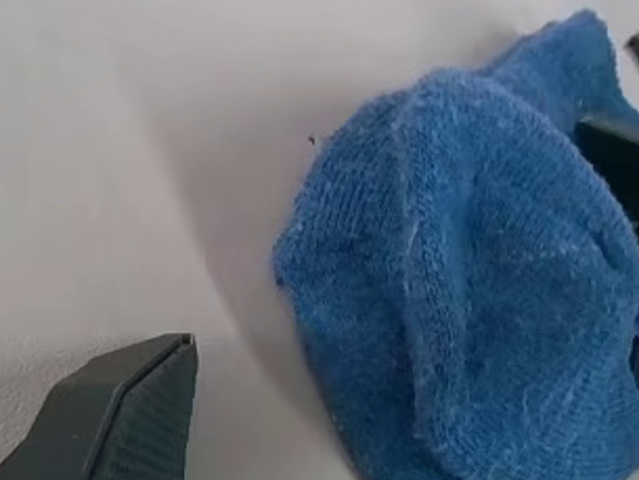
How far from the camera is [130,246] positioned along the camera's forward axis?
103mm

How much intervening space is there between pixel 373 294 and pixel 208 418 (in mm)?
32

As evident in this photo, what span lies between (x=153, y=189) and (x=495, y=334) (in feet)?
0.172

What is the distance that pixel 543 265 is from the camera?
11.9 cm

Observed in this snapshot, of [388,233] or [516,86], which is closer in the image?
[388,233]

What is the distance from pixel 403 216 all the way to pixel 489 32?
0.339 ft

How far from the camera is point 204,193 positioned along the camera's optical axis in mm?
117

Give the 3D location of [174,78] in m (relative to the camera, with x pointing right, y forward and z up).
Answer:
(-0.021, 0.124, 0.024)

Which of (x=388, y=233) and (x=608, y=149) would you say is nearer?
(x=388, y=233)

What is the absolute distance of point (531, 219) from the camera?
121mm

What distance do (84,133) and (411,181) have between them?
44mm

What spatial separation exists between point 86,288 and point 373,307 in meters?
0.043

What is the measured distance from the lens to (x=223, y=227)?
0.116 m

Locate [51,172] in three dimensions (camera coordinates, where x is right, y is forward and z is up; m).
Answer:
(-0.032, 0.101, 0.008)

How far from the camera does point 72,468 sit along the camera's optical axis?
7.2 cm

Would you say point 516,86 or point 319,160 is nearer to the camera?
point 319,160

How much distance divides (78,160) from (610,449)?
0.087m

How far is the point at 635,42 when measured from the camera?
0.732 feet

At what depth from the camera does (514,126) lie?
4.90 inches

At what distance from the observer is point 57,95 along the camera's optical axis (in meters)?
0.108

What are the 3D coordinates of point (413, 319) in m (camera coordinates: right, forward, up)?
(0.013, 0.111, -0.011)
